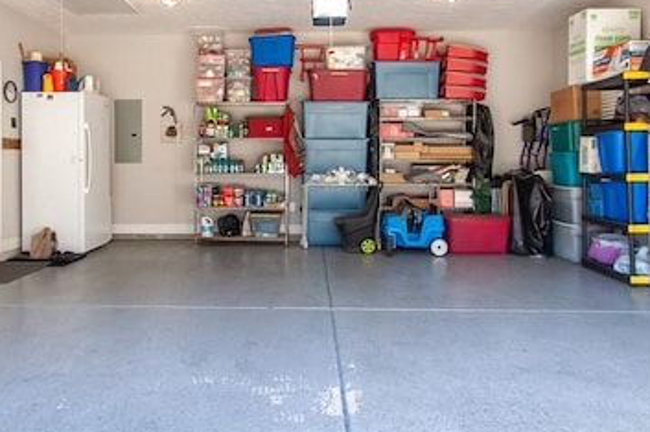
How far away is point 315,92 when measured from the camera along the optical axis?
5.96 metres

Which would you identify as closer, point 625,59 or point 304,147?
point 625,59

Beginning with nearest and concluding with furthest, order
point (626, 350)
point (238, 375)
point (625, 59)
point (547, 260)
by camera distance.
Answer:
point (238, 375)
point (626, 350)
point (625, 59)
point (547, 260)

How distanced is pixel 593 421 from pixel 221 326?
2115 millimetres

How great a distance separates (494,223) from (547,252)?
681 mm

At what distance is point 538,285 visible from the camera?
4540 millimetres

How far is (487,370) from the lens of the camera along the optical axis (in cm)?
278

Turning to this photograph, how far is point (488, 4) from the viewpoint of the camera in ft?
17.1

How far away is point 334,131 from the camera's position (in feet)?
19.7

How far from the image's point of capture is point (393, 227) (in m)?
5.83

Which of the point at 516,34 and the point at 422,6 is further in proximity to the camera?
the point at 516,34

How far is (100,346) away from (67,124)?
10.6 feet

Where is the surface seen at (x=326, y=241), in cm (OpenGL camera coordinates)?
(-2, -29, -619)

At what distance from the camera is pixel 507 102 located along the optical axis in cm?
653

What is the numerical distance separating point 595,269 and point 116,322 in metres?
4.48

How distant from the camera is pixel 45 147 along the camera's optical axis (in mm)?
5026

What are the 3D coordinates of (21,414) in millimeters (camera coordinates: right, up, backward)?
(-1365, -873, -2106)

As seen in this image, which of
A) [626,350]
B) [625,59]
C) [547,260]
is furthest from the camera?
[547,260]

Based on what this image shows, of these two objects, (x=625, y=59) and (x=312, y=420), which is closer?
(x=312, y=420)

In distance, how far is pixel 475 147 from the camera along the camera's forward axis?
6.16m

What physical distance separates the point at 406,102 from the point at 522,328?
3.43 metres

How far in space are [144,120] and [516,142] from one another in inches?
201

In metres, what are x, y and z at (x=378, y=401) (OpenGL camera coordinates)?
(0.23, -0.85, -2.38)
